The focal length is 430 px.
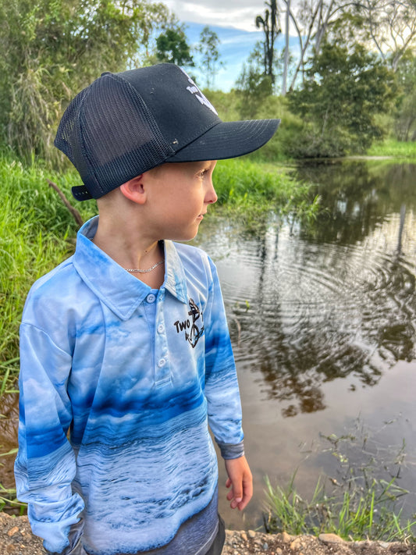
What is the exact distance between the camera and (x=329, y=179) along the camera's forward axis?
44.5 feet

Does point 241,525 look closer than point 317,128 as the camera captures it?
Yes

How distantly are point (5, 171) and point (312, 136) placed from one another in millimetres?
17585

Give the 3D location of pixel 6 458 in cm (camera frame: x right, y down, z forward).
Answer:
(-101, 91, 218)

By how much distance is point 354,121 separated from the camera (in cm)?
2036

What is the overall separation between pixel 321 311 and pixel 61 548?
137 inches

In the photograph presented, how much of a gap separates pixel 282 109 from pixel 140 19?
1636cm

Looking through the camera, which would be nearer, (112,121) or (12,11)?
(112,121)

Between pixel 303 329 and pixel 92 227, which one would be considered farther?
pixel 303 329

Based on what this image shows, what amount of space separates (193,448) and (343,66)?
22.3 m

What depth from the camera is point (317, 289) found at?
4539 millimetres

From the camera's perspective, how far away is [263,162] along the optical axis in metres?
15.9

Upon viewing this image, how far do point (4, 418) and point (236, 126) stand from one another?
2.18 meters

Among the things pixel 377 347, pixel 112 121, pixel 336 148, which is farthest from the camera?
pixel 336 148

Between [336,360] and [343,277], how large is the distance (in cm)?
179

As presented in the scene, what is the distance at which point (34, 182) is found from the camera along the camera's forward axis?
15.7 feet

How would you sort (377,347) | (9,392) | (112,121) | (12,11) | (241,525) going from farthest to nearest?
(12,11), (377,347), (9,392), (241,525), (112,121)

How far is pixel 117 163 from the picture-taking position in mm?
891

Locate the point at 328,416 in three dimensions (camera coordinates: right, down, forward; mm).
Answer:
(759, 872, 2729)

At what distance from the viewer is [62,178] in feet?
17.7

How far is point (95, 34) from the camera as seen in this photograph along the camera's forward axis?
662 centimetres

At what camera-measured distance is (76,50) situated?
663cm

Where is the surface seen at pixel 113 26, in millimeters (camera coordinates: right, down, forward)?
(-1432, -3810, 6590)
